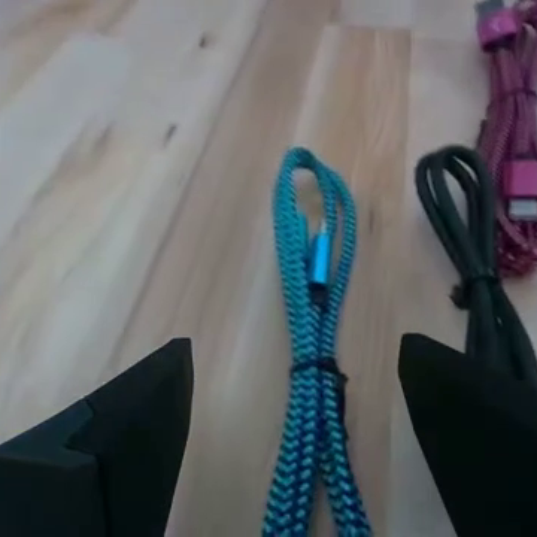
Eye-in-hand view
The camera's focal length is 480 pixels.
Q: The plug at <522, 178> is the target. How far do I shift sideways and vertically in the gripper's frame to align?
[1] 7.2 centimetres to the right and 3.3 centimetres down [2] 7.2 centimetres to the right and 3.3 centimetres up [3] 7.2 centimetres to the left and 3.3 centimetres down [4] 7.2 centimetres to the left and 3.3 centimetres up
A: [2]
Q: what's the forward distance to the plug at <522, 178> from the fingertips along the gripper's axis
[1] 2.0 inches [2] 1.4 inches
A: [1]
